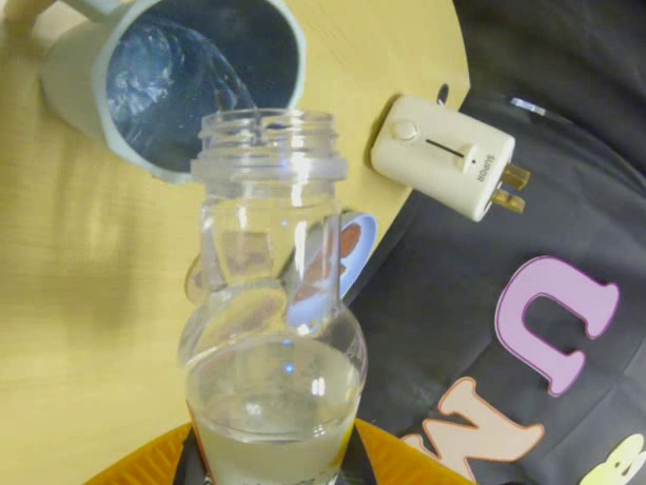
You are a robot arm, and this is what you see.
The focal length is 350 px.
Roughly how far is pixel [34, 334] from pixel [298, 225] in the actual scene? Tell me briefly.

That's roughly 24.8 cm.

Roughly how far is pixel [98, 204] from pixel [103, 296] in the actual scene? Tell me briefly.

That's roughly 9.3 cm.

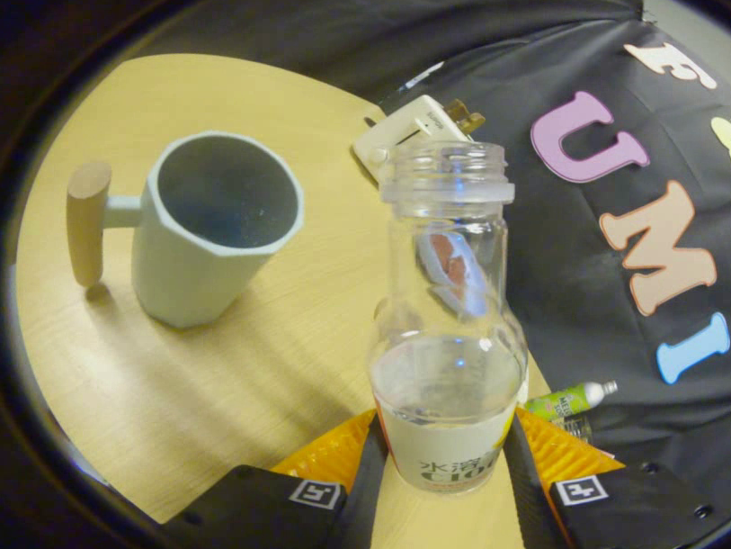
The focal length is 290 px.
Roughly how far is pixel [263, 175] from pixel [284, 364] in the actual scene? Tell me briefly.

That's roughly 15.0 cm.

Roughly how far is pixel [396, 248] from pixel [213, 298] in the actual scene? Tell me briefly.

That's roughly 11.7 cm.

